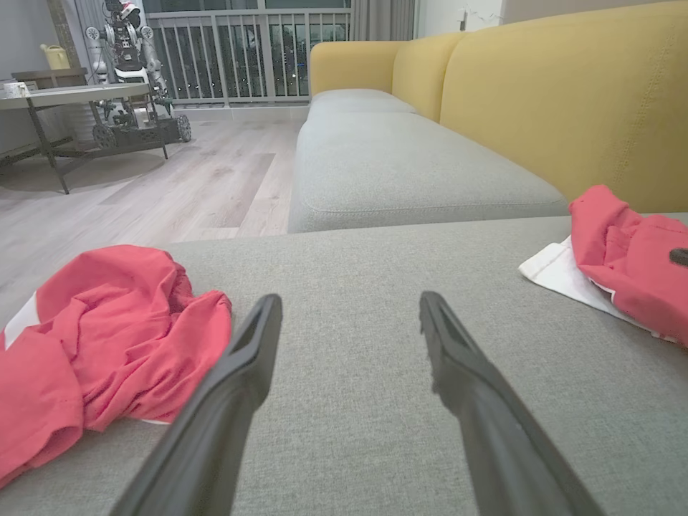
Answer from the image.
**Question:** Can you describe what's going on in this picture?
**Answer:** A two-fingered gripper is held over a grey sofa seat, with crumpled red and white fabric lying to the left and right. The sofa stretches away with a yellow backrest along the right side. In the background there is a pale wood-look floor, a table, a wheeled robot and a railing in front of dark windows.

**Question:** what's the real distance the garment at x=649, y=287 to the point at x=163, y=58
(in m) Number only.
**Answer:** 4.45

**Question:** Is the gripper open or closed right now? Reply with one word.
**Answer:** Open

**Question:** Tell me how far it is between the table at x=69, y=97 and the point at x=467, y=27. (in m) Number only.
**Answer:** 2.17

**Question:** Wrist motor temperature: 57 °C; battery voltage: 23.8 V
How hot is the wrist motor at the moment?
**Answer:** The wrist motor is at 57 °C.

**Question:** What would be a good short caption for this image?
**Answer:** Gripper over a sofa with crumpled red fabric

